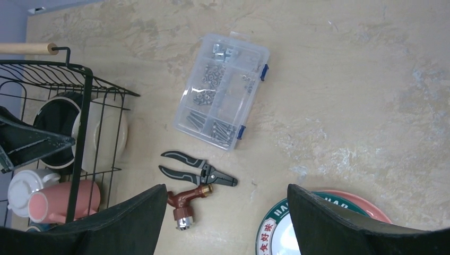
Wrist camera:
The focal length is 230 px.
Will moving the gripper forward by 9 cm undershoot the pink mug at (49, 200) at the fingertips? Yes.
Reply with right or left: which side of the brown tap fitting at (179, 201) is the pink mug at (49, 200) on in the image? Left.
